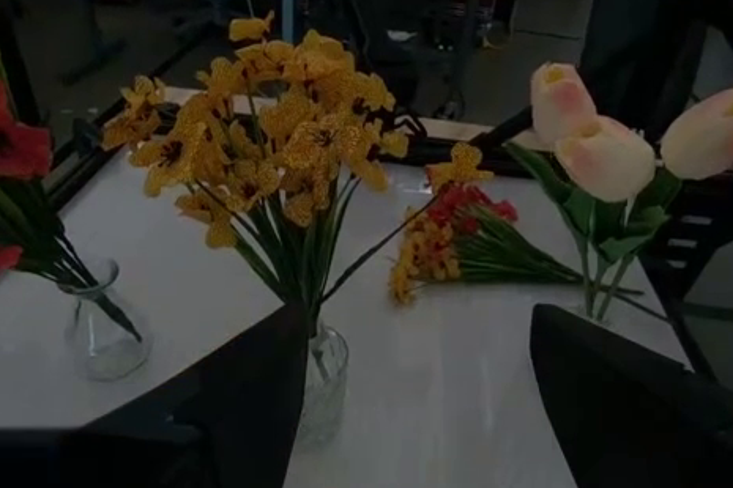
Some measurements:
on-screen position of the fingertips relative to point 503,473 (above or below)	above
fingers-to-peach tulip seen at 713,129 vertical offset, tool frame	up 26 mm
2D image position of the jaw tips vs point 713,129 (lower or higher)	lower
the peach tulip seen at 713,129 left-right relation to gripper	right
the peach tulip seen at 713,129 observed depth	218 mm
